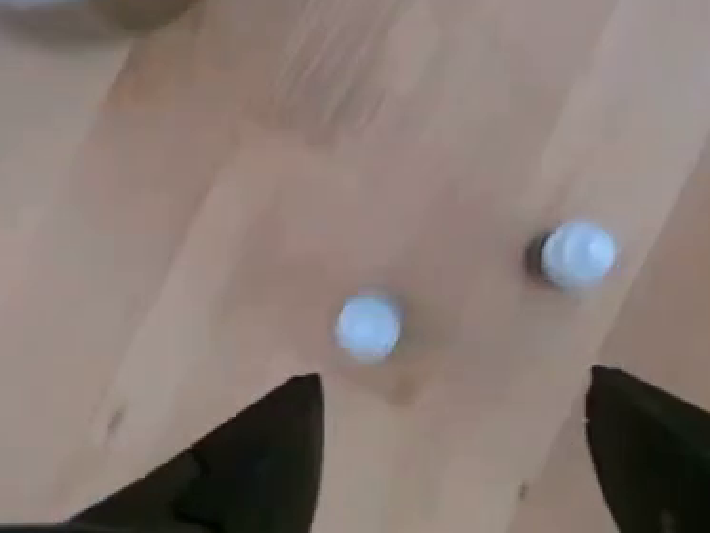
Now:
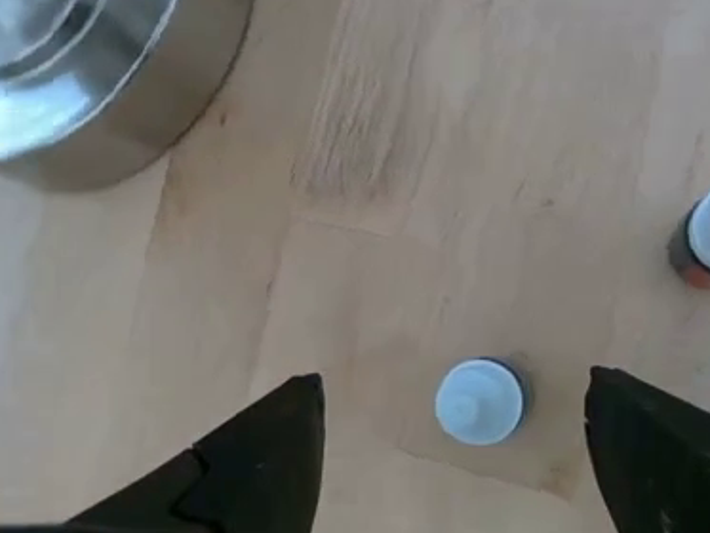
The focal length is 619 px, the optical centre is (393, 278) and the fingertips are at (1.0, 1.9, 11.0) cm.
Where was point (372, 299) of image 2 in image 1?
[295, 226]
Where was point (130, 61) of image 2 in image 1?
out of view
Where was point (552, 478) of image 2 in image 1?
[403, 391]
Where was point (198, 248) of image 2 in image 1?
[144, 136]
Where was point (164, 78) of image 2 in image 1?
out of view
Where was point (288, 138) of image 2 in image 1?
[253, 64]
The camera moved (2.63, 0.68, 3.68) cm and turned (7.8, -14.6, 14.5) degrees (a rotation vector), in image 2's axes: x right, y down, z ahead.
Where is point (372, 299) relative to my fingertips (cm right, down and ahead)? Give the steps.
Same point in image 1: (295, 226)
Lens distortion: small
Without the rotation = (295, 226) rotated by (-7.8, 14.6, -14.5) degrees = (453, 316)
Parallax in x = 453 - 372 = 81 px
Pixels from centre = 453 - 393 = 60 px
Depth = (focal length * move right - pixels from centre * move ahead) / parallax = (619 * 2.63 - 60 * 3.68) / 81 = (1627.97 - 220.8) / 81 = 1407.17 / 81 = 17.4 cm
Right of the camera = (x - centre x) * depth / focal length = (372 - 393) * 17.4 / 619 = -0.6 cm
Down from the camera = (y - centre y) * depth / focal length = (299 - 278) * 17.4 / 619 = 0.6 cm
From the fingertips = (right, down, depth) - fingertips = (-0.6, 0.6, 17.4) - (1.0, 1.9, 11.0) = (-1.6, -1.3, 6.4) cm
Between the fingers? no
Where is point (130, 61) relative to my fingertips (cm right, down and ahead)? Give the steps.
Same point in image 1: out of view, so can't triangulate
Estimated depth ~ 17.0 cm
Right of the camera = (x - centre x) * depth / focal length = (130 - 393) * 17.0 / 619 = -7.2 cm
Down from the camera = (y - centre y) * depth / focal length = (61 - 278) * 17.0 / 619 = -6.0 cm
From the fingertips = (right, down, depth) - fingertips = (-7.2, -6.0, 17.0) - (1.0, 1.9, 11.0) = (-8.2, -7.9, 6.0) cm
Between the fingers? no
